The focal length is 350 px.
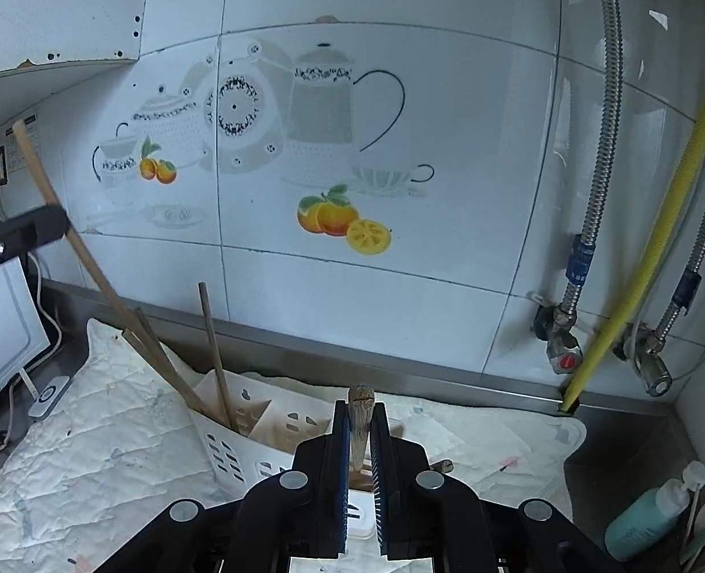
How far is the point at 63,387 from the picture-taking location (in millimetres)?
414

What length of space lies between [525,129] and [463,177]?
0.078 metres

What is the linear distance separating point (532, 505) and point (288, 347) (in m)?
0.381

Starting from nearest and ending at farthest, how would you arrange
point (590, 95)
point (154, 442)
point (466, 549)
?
point (466, 549)
point (590, 95)
point (154, 442)

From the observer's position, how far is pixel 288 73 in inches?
11.74

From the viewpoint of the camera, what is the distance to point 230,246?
1.313ft

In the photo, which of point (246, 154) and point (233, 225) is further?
point (233, 225)

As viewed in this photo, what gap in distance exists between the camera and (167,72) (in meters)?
0.314

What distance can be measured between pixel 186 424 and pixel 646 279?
22.79 inches

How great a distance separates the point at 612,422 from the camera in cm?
34.5

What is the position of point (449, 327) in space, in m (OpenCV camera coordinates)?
(0.108, 0.045, 0.381)

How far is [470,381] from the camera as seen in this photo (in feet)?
1.268

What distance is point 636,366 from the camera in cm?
29.8

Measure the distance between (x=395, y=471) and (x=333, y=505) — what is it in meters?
0.020

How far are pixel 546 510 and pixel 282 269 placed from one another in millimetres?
368

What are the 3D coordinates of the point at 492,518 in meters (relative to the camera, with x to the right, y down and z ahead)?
(0.032, 0.052, 0.063)

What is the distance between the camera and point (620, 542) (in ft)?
0.807

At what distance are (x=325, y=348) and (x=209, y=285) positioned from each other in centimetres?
17.3

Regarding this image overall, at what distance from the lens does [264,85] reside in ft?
1.009

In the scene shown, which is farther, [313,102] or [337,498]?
[313,102]

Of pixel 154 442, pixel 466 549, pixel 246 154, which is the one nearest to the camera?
pixel 466 549

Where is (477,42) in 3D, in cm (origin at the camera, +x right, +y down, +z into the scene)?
(10.9, -22.3, 24.6)

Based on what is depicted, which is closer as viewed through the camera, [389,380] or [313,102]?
[313,102]
